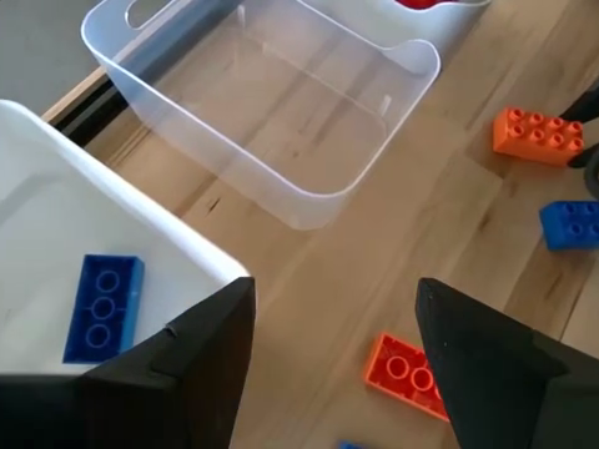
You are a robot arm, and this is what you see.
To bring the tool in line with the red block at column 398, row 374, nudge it right.
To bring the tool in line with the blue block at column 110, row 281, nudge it left.
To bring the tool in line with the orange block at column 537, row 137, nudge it right.
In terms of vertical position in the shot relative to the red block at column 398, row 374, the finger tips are further up.
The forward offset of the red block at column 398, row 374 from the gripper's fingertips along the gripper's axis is 4.1 inches.
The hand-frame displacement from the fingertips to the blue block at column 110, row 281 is 5.1 inches left, 2.3 inches down and 4.8 inches forward.
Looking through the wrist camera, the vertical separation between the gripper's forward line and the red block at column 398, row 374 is 4.4 inches down.
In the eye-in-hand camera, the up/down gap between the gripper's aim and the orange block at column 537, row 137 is 0.6 inches up.
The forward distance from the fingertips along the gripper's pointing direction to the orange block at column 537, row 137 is 8.6 inches.
